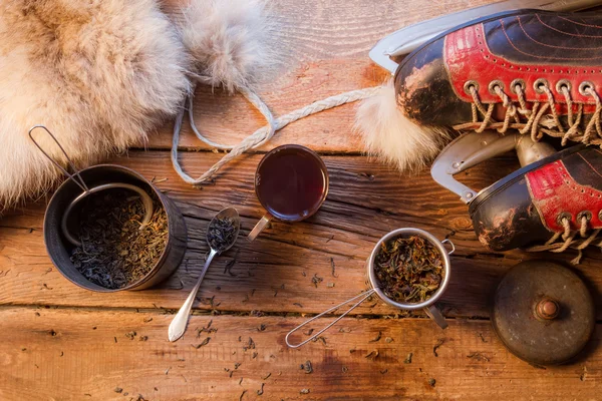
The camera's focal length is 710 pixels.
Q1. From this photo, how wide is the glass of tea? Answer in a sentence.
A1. For the glass of tea, the width is 6.9 centimetres.

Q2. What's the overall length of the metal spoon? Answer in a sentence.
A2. End to end, the metal spoon spans about 13.9 centimetres.

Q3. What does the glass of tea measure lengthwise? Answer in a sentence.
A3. The actual length of the glass of tea is close to 9.9 centimetres.

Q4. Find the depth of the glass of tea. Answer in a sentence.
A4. The camera is separated from the glass of tea by 65.7 centimetres.

